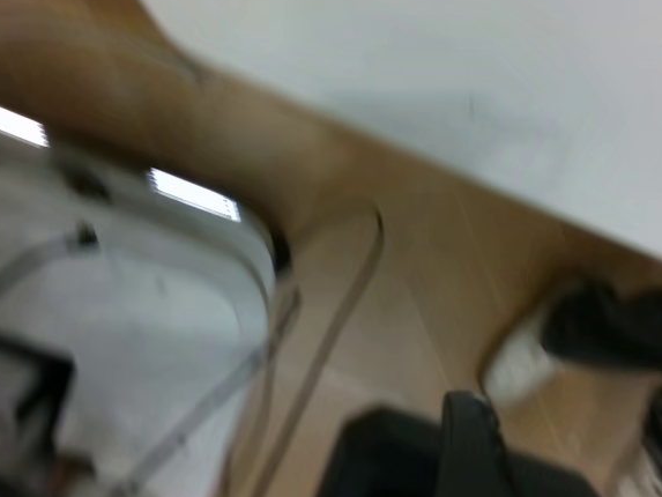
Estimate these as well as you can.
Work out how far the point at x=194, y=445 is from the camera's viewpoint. Somewhere near 20.4 inches.
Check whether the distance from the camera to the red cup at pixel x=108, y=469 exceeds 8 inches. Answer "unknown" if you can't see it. unknown
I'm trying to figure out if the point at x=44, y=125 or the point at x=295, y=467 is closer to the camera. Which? That would be the point at x=44, y=125.
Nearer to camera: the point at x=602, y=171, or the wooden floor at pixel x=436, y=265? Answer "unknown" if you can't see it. The point at x=602, y=171 sits closer.
